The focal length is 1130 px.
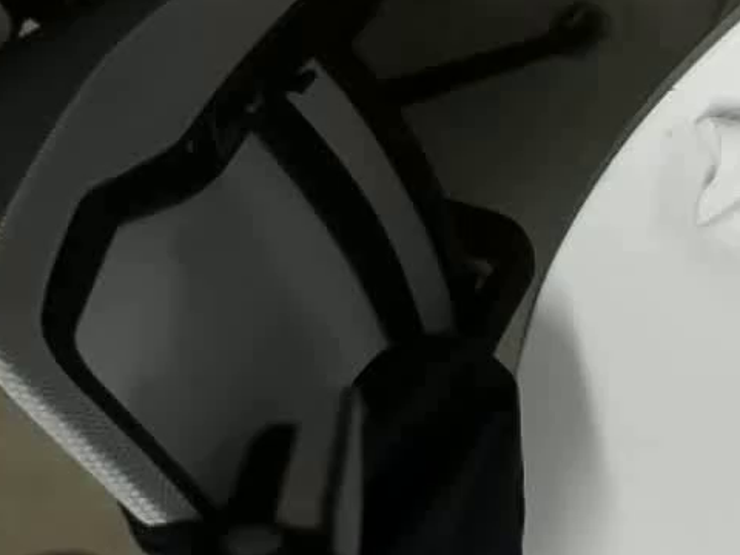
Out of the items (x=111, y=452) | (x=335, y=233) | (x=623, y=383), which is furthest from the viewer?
(x=335, y=233)

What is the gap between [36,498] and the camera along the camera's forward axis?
210.1cm

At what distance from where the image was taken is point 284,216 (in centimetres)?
85.1

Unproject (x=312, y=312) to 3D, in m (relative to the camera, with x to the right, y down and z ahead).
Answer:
(-0.040, 0.025, 0.797)

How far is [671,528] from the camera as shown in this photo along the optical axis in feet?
2.62

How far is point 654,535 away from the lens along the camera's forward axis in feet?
2.64

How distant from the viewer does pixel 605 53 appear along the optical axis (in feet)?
4.77

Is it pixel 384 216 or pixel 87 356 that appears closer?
pixel 87 356

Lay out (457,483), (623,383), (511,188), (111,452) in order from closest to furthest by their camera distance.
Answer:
(111,452) < (457,483) < (623,383) < (511,188)

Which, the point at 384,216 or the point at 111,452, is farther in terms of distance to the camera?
the point at 384,216

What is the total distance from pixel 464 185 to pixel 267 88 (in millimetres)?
761

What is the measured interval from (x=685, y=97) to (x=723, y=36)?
0.04 m

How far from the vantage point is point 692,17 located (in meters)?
1.41

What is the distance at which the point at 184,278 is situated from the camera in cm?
66.2

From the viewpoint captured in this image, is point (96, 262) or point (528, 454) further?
point (528, 454)

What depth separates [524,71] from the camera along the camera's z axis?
149.0 centimetres

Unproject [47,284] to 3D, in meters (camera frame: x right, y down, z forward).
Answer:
(-0.149, 0.003, 0.538)

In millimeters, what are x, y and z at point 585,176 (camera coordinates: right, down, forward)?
(297, -139, 1544)

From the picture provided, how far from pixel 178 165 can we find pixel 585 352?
0.950ft

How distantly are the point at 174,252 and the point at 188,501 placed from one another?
0.20 metres

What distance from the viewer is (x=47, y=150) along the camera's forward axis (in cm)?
66.9

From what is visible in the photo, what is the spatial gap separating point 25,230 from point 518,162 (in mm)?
1065

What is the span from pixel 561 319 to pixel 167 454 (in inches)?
11.84
